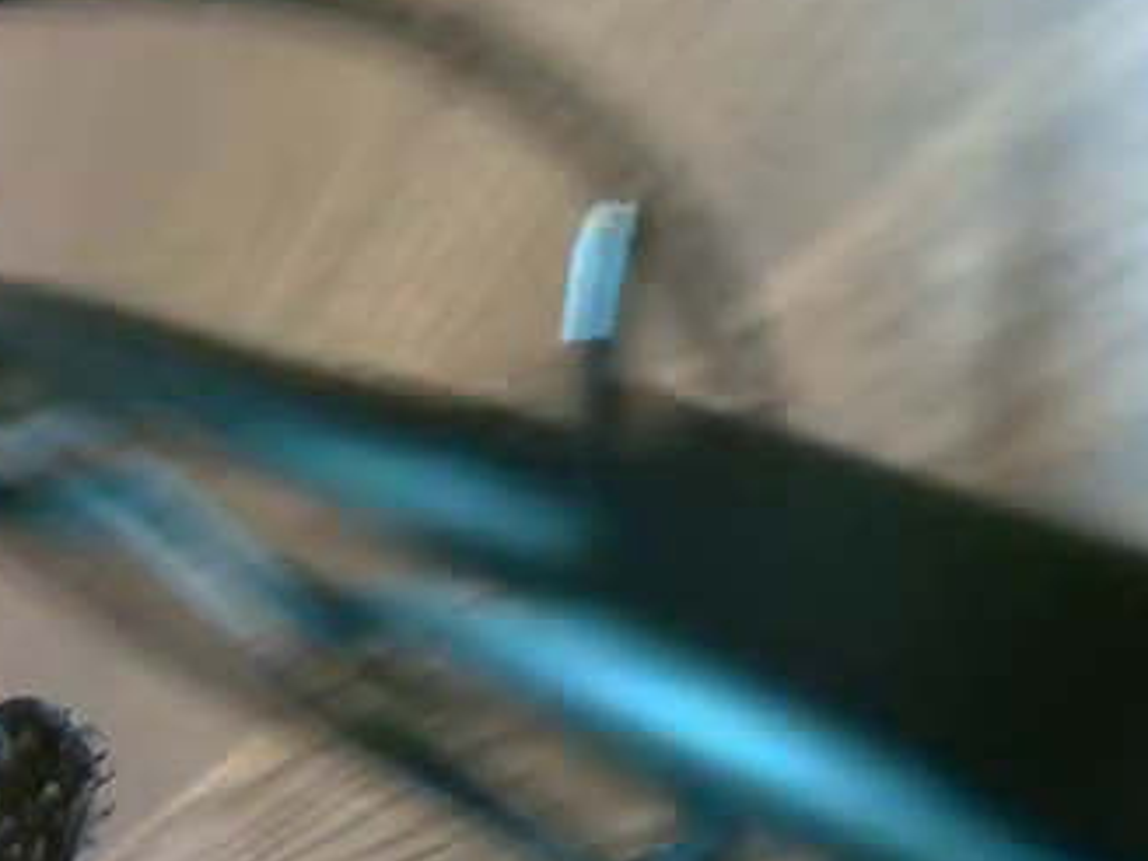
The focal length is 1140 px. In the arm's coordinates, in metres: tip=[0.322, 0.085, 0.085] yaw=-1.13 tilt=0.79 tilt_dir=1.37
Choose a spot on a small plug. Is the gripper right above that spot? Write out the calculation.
Small plug: at (600, 274)
Where the gripper would land: (1054, 594)
Offset right in the picture ≈ -0.093 m
Offset up in the picture ≈ 0.051 m
Picture right, in the arm's axes = (cos(yaw), sin(yaw)) = (cos(-1.13), sin(-1.13)) = (0.427, -0.904)
Picture up, in the arm's axes = (-sin(yaw), cos(yaw)) = (0.904, 0.427)
Move = offset right × picture right + offset up × picture up = -0.093 × (0.427, -0.904) + 0.051 × (0.904, 0.427) = (0.006, 0.106) m
New position = tip + move = (0.322, 0.085) + (0.006, 0.106) = (0.328, 0.191) m
Length of the move = √(0.006² + 0.106²) = 0.106 m
Lined up (within 0.02 m)? 0.106 ≥ 0.02, so no
